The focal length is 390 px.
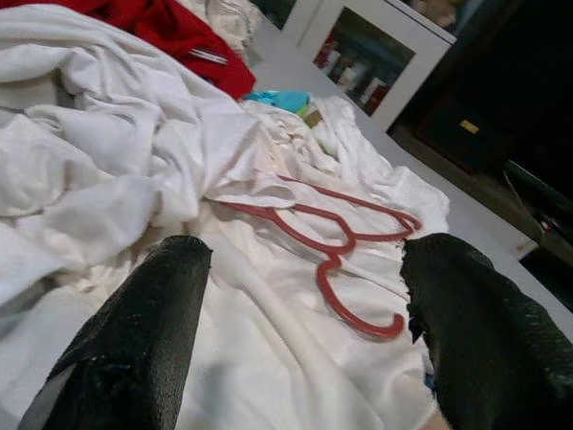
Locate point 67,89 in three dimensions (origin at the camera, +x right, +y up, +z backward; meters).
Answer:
(-0.173, 0.099, -0.298)

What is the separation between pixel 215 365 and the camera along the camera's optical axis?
0.187 meters

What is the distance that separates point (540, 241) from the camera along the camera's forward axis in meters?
1.261

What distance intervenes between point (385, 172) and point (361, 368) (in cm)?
34.6

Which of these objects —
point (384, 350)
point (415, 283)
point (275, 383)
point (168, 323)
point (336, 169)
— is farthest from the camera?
point (336, 169)

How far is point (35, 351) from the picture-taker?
0.168 metres

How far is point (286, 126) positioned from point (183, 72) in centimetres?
17.5

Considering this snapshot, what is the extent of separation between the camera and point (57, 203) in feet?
0.731

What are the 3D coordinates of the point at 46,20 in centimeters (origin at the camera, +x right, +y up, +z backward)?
(-17.9, 14.5, -28.1)

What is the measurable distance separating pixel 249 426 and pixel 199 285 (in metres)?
0.099

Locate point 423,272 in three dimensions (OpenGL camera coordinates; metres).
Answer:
(0.034, -0.014, -0.097)

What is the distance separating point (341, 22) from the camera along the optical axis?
3.876 ft

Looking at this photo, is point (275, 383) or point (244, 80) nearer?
point (275, 383)

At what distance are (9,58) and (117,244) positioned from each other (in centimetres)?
17.0

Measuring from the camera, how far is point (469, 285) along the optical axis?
0.078m

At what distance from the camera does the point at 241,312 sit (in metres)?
0.221

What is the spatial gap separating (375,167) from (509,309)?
1.469 feet

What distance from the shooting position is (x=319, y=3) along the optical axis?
1.161 meters

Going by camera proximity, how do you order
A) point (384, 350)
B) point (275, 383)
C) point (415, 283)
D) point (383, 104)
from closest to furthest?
point (415, 283)
point (275, 383)
point (384, 350)
point (383, 104)

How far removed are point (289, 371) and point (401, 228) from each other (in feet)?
0.924

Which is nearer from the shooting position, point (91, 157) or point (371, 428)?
point (371, 428)

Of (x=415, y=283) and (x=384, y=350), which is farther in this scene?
(x=384, y=350)

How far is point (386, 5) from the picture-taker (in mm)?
1100
